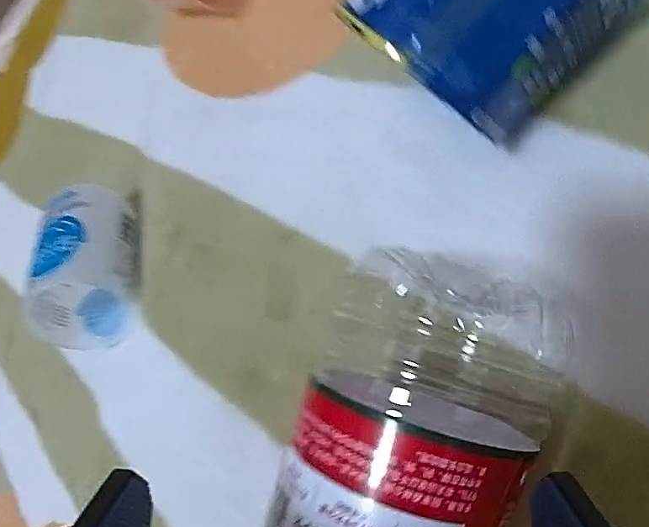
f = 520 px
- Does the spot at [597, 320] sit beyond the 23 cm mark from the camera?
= no
